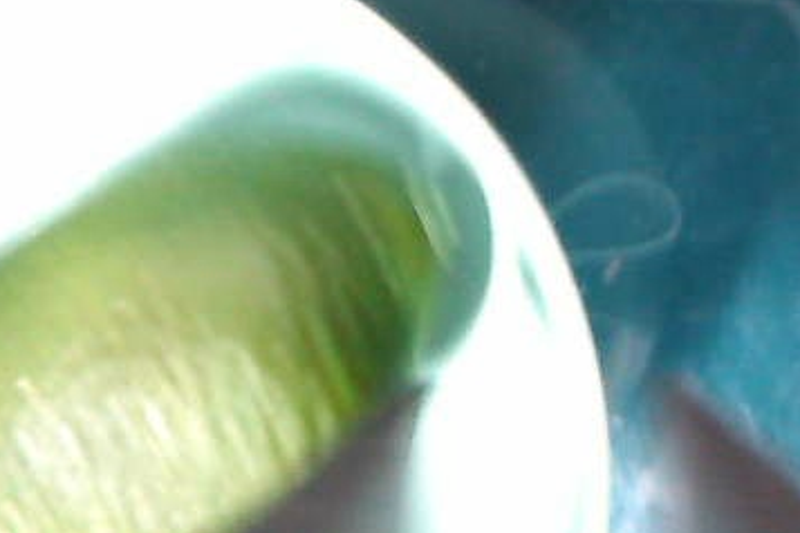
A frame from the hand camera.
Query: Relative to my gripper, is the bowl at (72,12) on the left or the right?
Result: Left.
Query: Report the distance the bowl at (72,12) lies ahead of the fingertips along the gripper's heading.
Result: 0.018 m.
